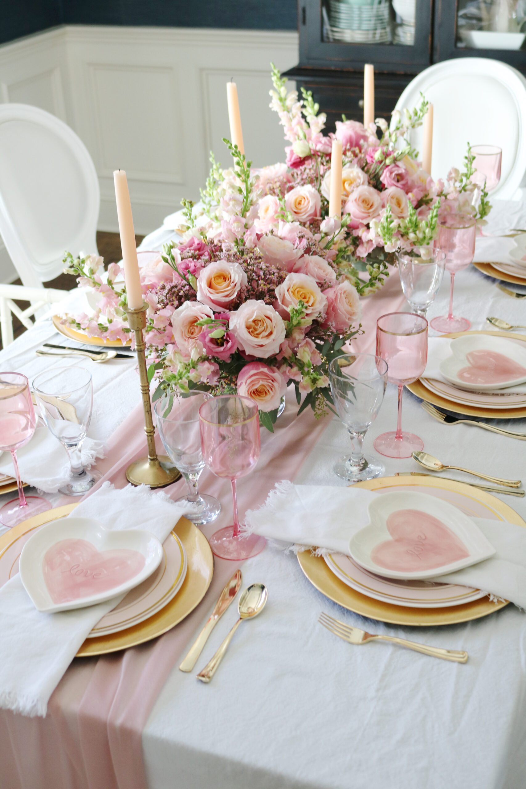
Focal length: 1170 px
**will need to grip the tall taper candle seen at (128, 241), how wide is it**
0.02 meters

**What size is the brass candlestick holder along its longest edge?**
0.28 meters

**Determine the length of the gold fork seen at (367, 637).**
0.19 meters

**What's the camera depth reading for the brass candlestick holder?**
1.82 meters

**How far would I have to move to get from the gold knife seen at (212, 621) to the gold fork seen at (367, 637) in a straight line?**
0.20 meters

